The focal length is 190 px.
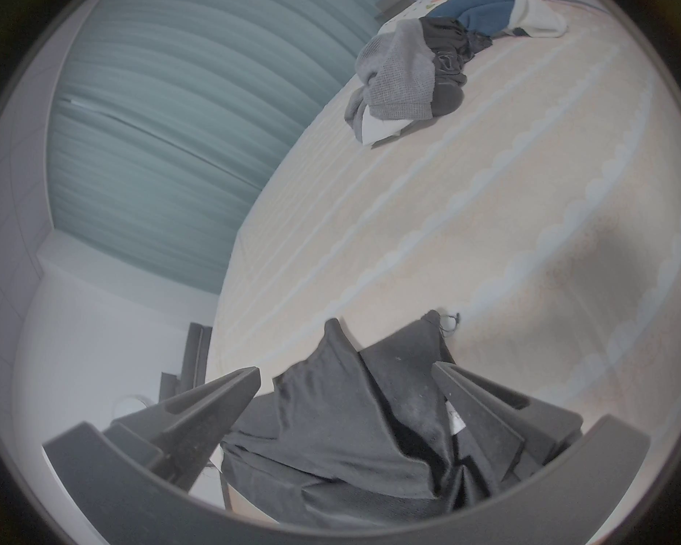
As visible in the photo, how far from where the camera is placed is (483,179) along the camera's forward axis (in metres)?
0.127

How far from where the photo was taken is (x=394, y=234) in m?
0.185

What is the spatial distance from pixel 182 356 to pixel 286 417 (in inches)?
93.79

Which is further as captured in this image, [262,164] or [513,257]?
[262,164]

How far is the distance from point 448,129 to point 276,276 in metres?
0.376

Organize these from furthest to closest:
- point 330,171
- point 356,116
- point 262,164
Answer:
1. point 262,164
2. point 330,171
3. point 356,116

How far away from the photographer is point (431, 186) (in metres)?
0.167

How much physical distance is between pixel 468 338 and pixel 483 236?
7.4cm

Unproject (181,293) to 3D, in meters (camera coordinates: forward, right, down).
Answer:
(1.959, -2.037, 0.260)

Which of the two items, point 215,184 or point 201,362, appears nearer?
point 215,184

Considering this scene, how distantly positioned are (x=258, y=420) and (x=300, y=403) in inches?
5.19

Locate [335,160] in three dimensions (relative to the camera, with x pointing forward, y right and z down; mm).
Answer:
(368, -12, -239)

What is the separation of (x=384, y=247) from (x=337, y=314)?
0.292ft

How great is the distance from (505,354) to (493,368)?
11 millimetres

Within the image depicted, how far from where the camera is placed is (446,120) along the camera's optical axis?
174 millimetres

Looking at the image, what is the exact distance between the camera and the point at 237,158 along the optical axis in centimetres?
115.5

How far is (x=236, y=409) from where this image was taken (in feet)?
0.204

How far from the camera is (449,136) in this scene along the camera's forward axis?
16.5 cm

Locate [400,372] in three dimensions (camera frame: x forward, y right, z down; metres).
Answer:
(0.121, 0.043, 0.071)

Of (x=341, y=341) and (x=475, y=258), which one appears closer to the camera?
(x=475, y=258)

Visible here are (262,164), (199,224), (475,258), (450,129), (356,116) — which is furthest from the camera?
(199,224)

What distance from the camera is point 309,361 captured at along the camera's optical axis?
0.205 m

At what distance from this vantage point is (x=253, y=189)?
4.480 feet
